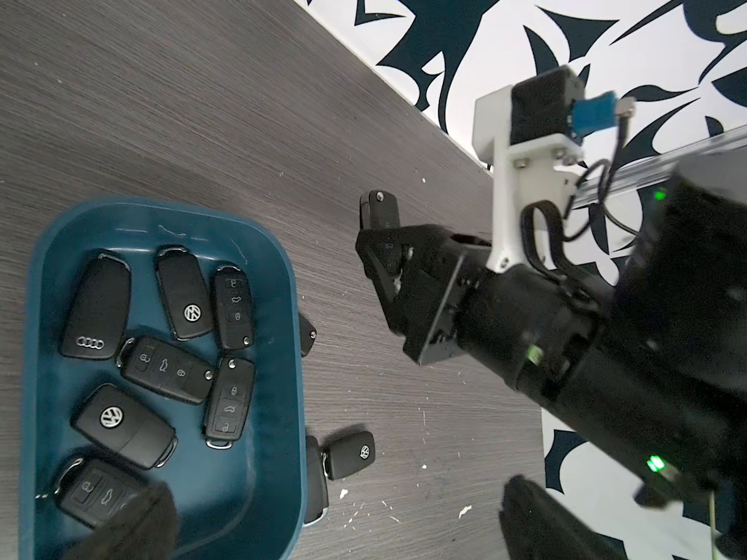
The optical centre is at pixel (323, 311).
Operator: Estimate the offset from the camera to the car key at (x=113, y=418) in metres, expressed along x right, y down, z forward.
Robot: (-0.147, 0.072, 0.235)
